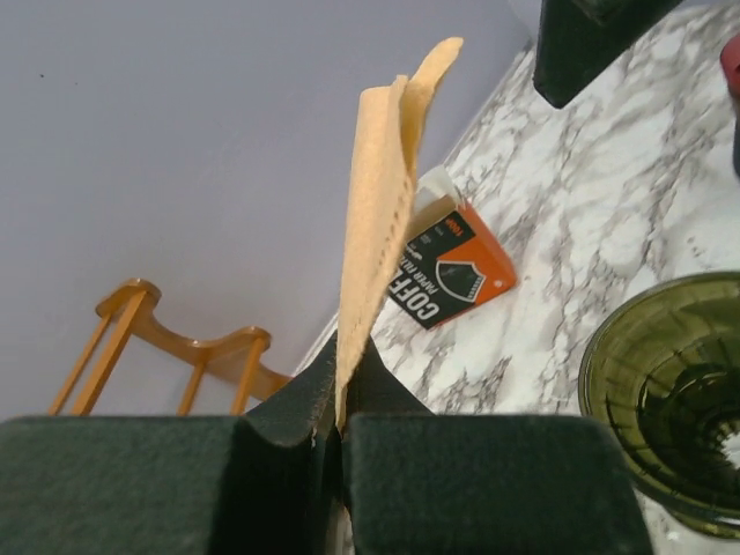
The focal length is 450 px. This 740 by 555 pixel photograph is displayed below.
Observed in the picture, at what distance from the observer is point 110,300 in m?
0.529

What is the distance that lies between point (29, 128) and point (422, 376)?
52.8cm

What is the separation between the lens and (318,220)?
71.7 cm

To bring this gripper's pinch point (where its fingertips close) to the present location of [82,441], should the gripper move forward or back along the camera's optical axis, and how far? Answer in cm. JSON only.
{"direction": "back", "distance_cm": 11.6}

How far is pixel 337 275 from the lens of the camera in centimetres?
76.0

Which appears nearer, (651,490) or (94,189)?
(651,490)

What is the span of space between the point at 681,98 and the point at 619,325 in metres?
0.475

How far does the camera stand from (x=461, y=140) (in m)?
0.815

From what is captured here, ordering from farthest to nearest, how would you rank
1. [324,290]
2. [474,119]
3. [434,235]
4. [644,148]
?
1. [474,119]
2. [324,290]
3. [644,148]
4. [434,235]

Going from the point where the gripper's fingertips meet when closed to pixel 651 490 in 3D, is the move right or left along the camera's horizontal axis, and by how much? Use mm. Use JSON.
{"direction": "right", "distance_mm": 115}

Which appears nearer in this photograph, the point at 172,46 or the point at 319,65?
the point at 172,46

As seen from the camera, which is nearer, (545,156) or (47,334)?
(47,334)

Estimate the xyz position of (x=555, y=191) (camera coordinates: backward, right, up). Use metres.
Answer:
(-0.591, 0.238, 0.120)

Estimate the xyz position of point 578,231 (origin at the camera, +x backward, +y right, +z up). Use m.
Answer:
(-0.530, 0.241, 0.060)

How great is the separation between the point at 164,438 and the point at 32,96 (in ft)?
2.024

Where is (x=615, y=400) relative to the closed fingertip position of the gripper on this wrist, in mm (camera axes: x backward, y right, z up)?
(-62, 120, -36)

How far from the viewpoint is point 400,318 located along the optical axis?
0.651 meters

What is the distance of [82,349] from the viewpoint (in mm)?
577

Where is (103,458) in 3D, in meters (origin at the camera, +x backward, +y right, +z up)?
(-0.032, -0.019, -0.012)

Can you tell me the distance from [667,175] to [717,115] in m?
0.088

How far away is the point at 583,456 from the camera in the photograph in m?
0.032

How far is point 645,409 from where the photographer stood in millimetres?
218

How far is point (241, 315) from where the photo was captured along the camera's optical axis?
0.684 m

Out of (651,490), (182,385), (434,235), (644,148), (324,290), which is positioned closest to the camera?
(651,490)

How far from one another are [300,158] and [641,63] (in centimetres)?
49.9

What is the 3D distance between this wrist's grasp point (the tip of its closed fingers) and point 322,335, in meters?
0.621

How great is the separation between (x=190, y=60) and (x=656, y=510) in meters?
0.673
